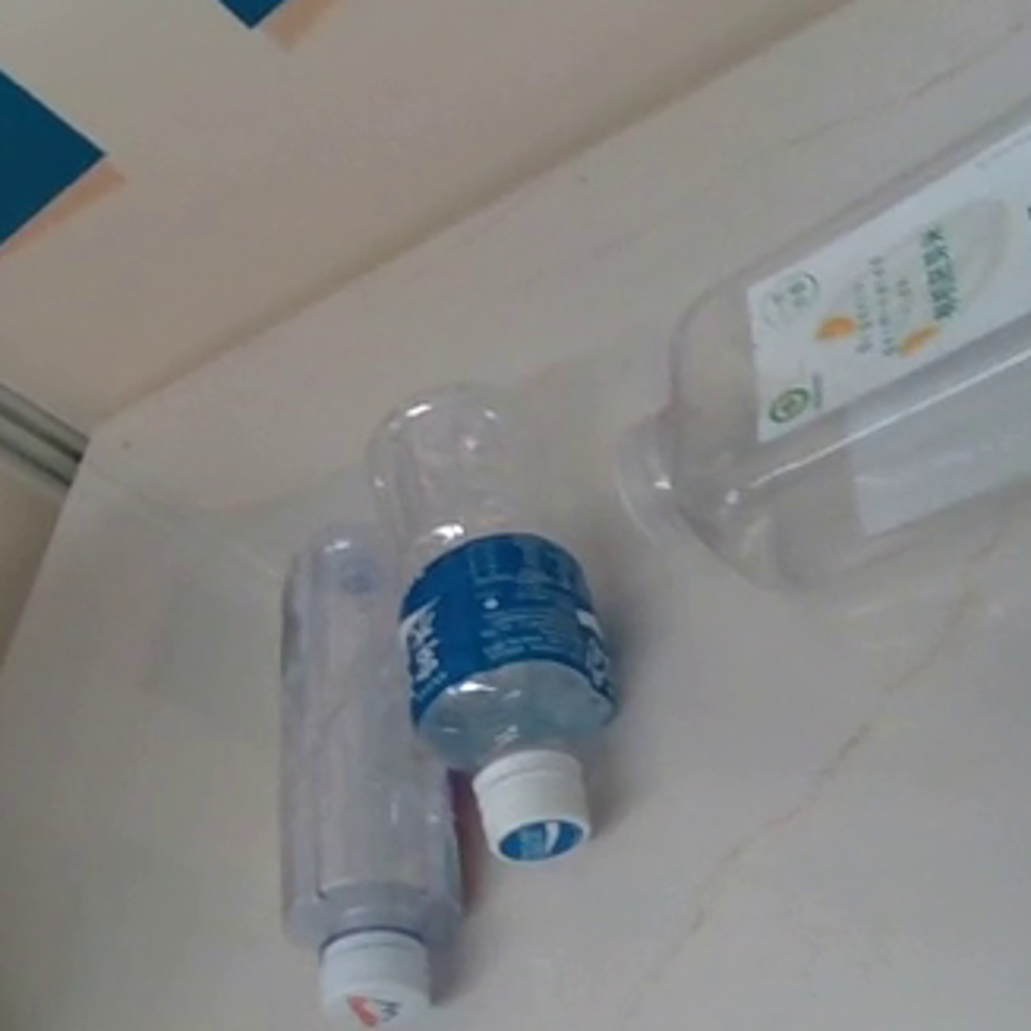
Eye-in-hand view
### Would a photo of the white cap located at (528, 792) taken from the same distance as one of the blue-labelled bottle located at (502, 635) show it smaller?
Yes.

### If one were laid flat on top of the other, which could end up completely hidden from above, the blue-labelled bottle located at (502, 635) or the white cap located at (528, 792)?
The white cap.

